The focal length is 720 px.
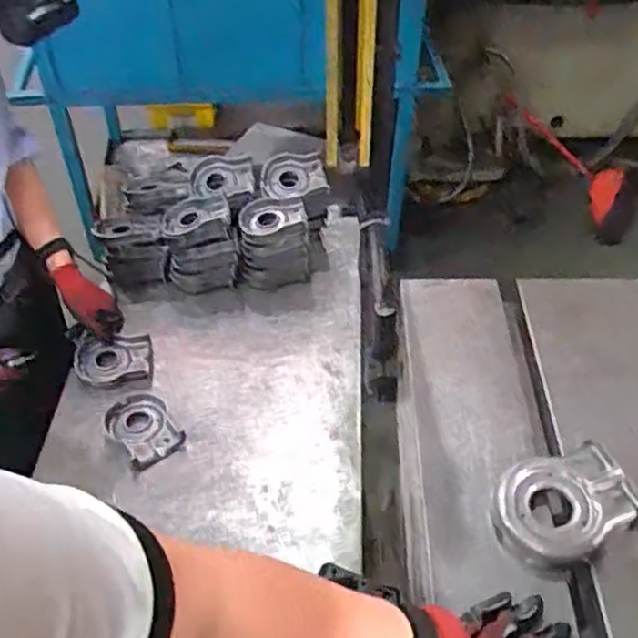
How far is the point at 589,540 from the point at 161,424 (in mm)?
748

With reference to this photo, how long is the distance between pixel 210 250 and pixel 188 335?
6.38 inches

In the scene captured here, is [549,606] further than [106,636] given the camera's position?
Yes

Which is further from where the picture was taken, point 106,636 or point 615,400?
point 615,400

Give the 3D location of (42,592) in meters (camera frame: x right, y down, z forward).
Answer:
(-0.107, 0.105, 0.278)

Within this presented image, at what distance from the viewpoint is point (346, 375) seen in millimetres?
1234

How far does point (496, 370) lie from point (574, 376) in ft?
0.273

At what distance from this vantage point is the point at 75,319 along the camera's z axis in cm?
124.2

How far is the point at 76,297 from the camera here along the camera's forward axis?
124.2cm

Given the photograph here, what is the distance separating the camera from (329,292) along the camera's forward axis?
1.359m

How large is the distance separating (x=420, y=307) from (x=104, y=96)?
1818 mm

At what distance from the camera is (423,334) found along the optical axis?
2.666 feet

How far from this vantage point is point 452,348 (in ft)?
2.626

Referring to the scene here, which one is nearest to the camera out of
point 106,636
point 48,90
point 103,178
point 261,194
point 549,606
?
point 106,636

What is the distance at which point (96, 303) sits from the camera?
4.115ft

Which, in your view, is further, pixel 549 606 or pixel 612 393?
pixel 612 393

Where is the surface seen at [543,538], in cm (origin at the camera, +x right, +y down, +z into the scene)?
(19.7, 19.2, 62.5)

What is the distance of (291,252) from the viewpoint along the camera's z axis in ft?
4.446

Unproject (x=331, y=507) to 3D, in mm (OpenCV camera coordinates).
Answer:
(19, 285, 1083)

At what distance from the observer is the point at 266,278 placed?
1.369m

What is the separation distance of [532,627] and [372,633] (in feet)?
0.685

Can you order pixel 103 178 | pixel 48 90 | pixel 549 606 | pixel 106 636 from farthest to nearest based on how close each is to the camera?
pixel 103 178 > pixel 48 90 > pixel 549 606 > pixel 106 636

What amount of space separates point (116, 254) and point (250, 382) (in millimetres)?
357
